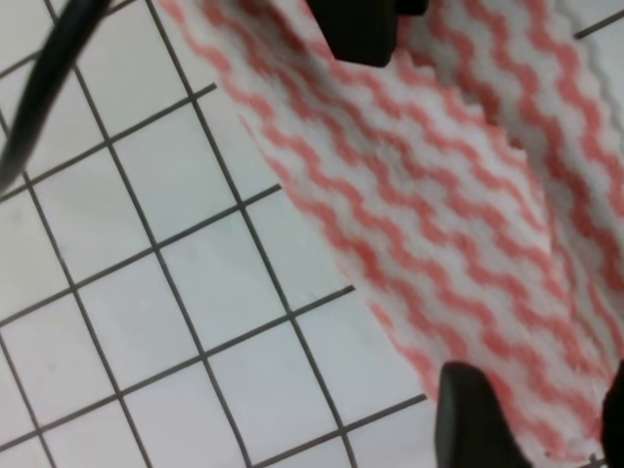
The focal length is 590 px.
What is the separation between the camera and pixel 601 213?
0.216 m

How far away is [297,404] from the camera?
0.236 meters

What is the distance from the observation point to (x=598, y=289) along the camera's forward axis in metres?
0.216

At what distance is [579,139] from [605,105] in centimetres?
1.5

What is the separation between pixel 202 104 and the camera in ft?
0.793

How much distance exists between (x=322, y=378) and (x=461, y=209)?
8.5 cm

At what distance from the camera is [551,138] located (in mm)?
218

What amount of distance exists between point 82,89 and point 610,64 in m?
0.205

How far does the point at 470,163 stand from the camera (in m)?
0.220

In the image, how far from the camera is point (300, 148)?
229 millimetres

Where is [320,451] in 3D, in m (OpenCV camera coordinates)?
(0.003, 0.087, 0.235)

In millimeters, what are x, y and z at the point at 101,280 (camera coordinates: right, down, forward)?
(-89, 20, 251)

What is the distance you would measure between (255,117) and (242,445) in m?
0.131

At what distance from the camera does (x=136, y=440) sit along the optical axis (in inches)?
9.79

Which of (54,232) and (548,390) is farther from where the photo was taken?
(54,232)

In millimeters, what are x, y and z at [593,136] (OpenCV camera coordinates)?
(100, -35, 217)

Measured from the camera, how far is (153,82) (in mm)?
245

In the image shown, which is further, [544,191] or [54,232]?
[54,232]

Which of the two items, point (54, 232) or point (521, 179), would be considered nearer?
point (521, 179)

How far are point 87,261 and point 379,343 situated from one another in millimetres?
127

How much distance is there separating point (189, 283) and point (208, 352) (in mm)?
29
